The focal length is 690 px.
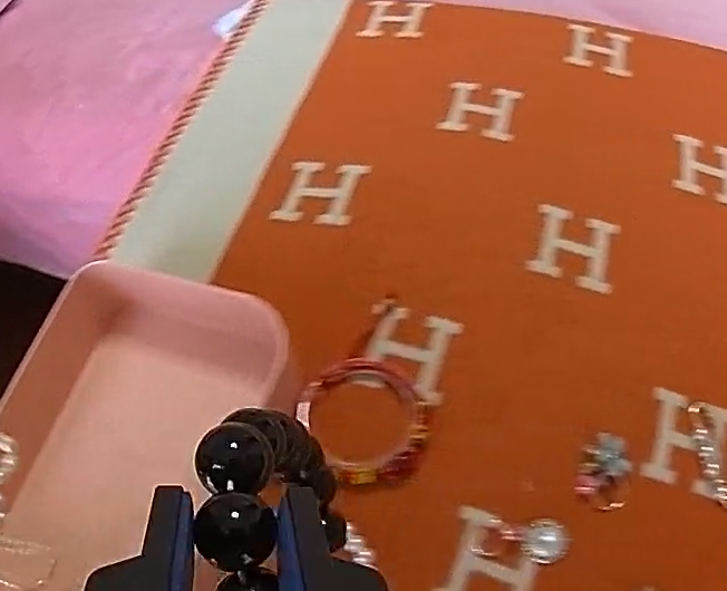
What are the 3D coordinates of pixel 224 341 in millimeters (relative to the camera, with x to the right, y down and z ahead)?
(-70, 23, 341)

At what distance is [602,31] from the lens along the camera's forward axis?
1.484ft

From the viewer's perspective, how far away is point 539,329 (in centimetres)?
33.9

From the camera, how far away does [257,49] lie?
484mm

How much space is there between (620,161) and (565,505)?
0.209 m

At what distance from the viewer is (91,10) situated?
78.8 centimetres

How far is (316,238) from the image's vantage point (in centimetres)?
38.5

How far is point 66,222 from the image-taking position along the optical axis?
29.49 inches

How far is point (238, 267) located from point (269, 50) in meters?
0.194

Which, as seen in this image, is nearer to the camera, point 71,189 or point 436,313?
point 436,313

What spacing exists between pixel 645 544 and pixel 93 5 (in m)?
0.861

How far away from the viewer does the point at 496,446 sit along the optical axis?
12.22 inches

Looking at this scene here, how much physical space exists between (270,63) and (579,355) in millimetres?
297

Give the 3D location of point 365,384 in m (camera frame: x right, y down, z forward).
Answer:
(0.001, 0.043, 0.335)

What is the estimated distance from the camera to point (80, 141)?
26.73 inches

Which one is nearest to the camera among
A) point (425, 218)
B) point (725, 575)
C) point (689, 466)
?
point (725, 575)

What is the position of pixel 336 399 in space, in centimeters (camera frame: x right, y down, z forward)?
(-1.3, 5.1, 33.2)

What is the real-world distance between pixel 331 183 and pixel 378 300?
8.7 cm

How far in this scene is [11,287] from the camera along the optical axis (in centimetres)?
123.9

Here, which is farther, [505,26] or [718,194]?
[505,26]

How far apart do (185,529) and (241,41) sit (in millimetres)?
458

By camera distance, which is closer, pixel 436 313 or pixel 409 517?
pixel 409 517

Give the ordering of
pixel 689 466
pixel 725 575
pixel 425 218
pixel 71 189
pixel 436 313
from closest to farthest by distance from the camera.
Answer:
pixel 725 575, pixel 689 466, pixel 436 313, pixel 425 218, pixel 71 189
